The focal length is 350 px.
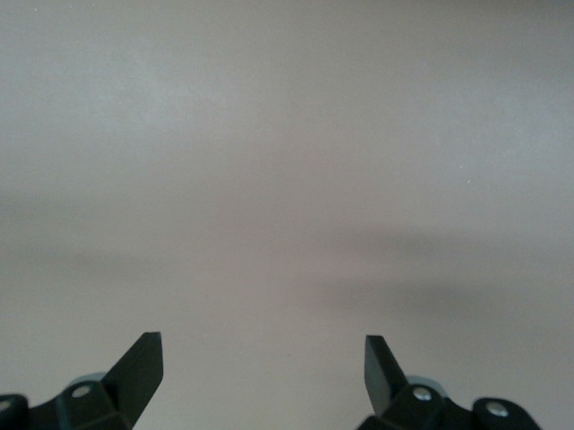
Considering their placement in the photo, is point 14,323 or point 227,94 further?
point 14,323

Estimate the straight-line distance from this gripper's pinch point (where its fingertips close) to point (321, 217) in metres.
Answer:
0.334

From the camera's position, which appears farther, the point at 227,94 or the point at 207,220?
the point at 207,220

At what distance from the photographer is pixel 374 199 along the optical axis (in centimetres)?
48.2

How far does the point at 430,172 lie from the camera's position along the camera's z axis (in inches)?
18.69

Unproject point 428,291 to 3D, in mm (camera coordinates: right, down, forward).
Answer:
(202, 110, 504)

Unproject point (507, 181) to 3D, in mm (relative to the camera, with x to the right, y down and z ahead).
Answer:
(301, -48, 475)

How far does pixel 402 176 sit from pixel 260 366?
0.351 metres

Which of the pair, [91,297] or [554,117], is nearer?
[554,117]

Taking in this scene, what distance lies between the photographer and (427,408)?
9.8 cm

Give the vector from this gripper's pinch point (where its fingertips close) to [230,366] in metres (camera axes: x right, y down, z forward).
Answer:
(-0.078, 0.171, 0.365)

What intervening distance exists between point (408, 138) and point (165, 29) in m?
0.351

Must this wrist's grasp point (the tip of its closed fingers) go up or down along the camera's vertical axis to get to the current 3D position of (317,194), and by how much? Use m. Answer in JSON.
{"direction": "up", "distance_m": 0.090}

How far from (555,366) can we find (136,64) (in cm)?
74.4

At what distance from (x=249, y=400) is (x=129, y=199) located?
356 mm

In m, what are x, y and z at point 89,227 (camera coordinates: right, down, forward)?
(-0.286, 0.015, 0.494)

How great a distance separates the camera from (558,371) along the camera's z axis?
522mm

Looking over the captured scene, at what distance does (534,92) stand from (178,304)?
574mm

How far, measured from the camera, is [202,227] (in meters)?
0.492

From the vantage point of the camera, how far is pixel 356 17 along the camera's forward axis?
1.450ft

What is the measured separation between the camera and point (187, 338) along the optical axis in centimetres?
52.2

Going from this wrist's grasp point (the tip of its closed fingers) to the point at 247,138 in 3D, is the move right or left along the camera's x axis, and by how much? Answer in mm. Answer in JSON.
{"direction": "left", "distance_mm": 45}

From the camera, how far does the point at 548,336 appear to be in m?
0.513

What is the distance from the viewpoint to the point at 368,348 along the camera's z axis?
5.57 inches

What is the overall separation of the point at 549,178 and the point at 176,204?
1.702 ft
